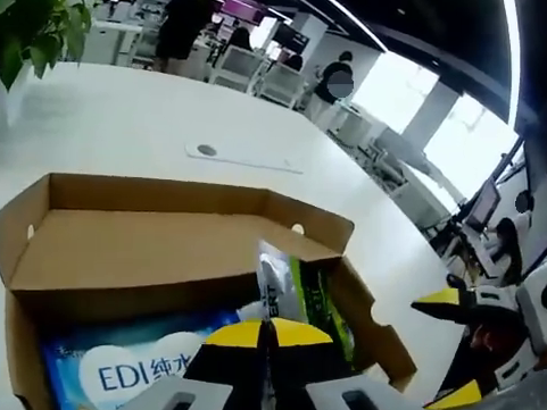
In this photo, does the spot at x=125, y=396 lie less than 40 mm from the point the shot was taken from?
no
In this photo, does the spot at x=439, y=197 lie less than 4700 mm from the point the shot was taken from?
yes
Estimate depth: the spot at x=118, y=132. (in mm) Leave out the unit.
368
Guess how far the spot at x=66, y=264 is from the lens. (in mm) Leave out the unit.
111
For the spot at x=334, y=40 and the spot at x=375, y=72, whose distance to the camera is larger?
spot at x=334, y=40
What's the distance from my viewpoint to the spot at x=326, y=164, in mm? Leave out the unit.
746
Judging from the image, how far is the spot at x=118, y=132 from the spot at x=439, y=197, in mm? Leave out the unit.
2431
